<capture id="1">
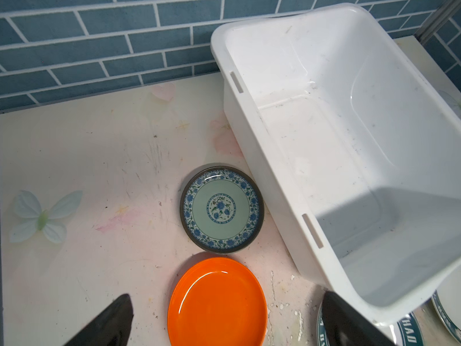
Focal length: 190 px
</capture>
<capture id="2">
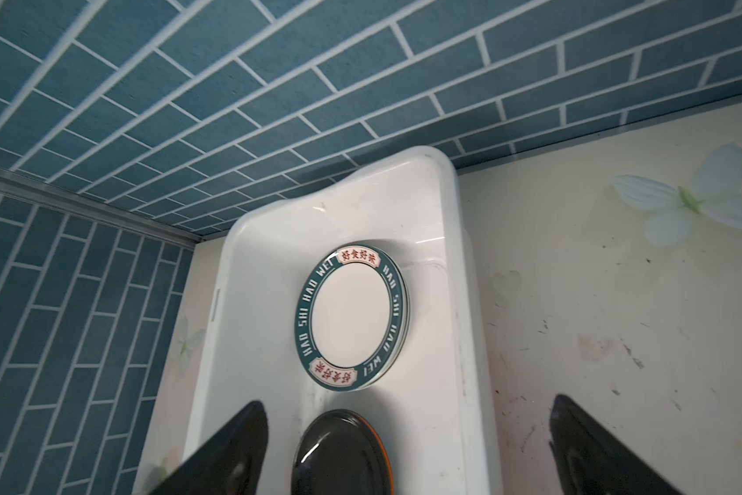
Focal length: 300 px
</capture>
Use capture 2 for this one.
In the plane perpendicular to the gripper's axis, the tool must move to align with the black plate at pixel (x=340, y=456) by 0.073 meters to the left and 0.284 meters down.
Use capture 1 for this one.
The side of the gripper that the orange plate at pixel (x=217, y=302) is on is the left.
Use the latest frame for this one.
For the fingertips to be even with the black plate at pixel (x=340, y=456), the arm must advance 0.149 meters.
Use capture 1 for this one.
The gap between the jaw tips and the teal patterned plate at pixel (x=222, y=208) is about 0.268 meters.
